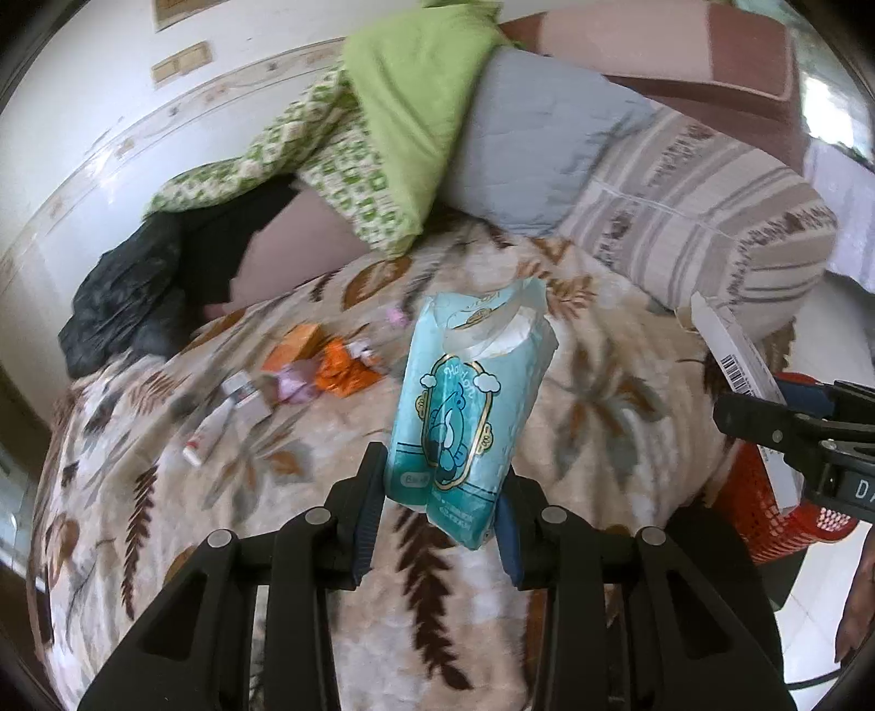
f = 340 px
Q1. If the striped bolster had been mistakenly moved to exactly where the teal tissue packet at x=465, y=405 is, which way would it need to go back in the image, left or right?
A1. right

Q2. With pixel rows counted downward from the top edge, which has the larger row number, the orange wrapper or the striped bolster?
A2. the orange wrapper

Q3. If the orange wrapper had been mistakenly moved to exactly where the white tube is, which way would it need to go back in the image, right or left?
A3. right

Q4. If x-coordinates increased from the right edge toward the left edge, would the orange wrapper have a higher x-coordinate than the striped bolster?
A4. yes

